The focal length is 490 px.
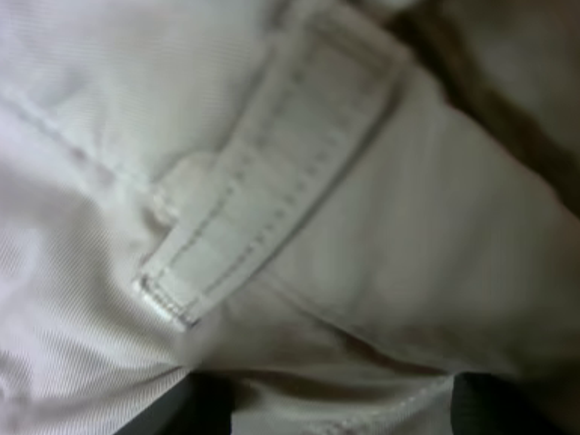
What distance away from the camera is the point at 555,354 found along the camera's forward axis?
0.251 ft

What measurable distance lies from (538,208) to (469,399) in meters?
0.03

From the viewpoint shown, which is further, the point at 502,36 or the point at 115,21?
the point at 115,21

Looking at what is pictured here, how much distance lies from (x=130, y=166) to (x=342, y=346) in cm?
5.3

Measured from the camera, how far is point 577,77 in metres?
0.07

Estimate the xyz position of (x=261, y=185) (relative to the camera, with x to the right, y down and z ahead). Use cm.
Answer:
(-0.5, -0.5, 8.5)

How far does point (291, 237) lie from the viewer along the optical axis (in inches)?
3.38

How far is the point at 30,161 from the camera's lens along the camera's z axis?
0.11m

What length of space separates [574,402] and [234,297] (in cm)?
6.2

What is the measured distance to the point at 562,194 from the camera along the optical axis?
0.245ft

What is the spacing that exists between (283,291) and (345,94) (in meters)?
0.04

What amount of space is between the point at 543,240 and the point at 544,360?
21 mm

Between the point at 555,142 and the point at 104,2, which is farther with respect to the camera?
the point at 104,2

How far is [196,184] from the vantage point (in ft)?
0.30

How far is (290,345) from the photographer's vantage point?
92mm

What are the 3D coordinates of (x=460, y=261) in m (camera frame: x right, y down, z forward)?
(0.028, 0.007, 0.077)

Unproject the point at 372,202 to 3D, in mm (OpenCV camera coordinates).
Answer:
(14, -3, 81)

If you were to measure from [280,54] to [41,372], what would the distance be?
0.08 metres

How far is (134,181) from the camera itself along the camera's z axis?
9.7 centimetres

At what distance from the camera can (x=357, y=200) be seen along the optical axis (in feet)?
0.27

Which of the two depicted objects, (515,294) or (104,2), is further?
(104,2)
